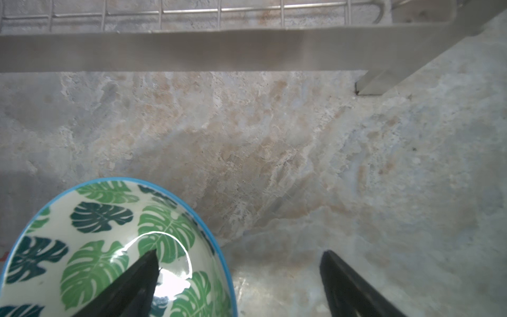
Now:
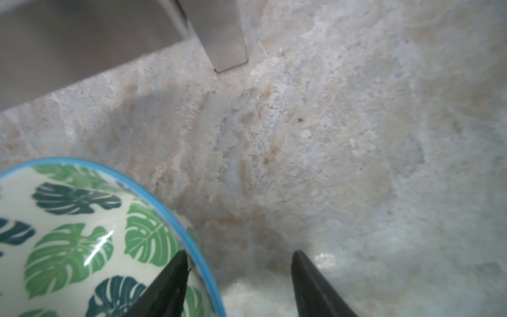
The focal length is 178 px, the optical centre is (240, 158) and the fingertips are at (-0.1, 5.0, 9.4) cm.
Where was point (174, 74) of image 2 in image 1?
[320, 84]
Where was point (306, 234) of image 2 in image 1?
[401, 238]
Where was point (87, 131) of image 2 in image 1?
[233, 104]
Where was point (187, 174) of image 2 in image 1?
[313, 164]
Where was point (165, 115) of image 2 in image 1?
[305, 112]
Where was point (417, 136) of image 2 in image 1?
[500, 187]
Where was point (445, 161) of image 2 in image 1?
out of view
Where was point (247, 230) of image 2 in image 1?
[354, 222]
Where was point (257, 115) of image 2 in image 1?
[381, 136]
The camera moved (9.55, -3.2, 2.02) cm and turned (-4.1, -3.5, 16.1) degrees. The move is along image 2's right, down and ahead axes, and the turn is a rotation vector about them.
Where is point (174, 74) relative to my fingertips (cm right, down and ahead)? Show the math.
Same point in image 1: (320, 84)
Lens distortion: small
Without the rotation = (320, 84) rotated by (4.1, 3.5, -16.1) degrees = (309, 44)
Parallax in x = 309 - 174 = 135 px
Pixels from centre = 309 - 240 = 69 px
Depth = (focal length × move right - pixels from centre × move ahead) / parallax = (178 × 9.55 - 69 × 2.02) / 135 = (1699.9 - 139.38) / 135 = 1560.52 / 135 = 11.6 cm
Right of the camera ≈ -4.2 cm
Down from the camera ≈ -5.2 cm
From the fingertips = (right, down, depth) - fingertips = (-4.2, -5.2, 11.6) - (-0.1, 5.0, 9.4) = (-4.1, -10.2, 2.2) cm
If I closed now, would that point be between the fingertips? no
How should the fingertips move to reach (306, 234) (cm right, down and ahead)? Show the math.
Same point in image 1: (401, 238)
Lens distortion: small
Without the rotation = (401, 238) rotated by (4.1, 3.5, -16.1) degrees = (433, 177)
Parallax in x = 433 - 306 = 127 px
Pixels from centre = 433 - 240 = 193 px
Depth = (focal length × move right - pixels from centre × move ahead) / parallax = (178 × 9.55 - 193 × 2.02) / 127 = (1699.9 - 389.86) / 127 = 1310.04 / 127 = 10.3 cm
Right of the camera ≈ 3.9 cm
Down from the camera ≈ 4.2 cm
From the fingertips = (right, down, depth) - fingertips = (3.9, 4.2, 10.3) - (-0.1, 5.0, 9.4) = (4.0, -0.8, 0.9) cm
If I closed now, would that point be between the fingertips? maybe
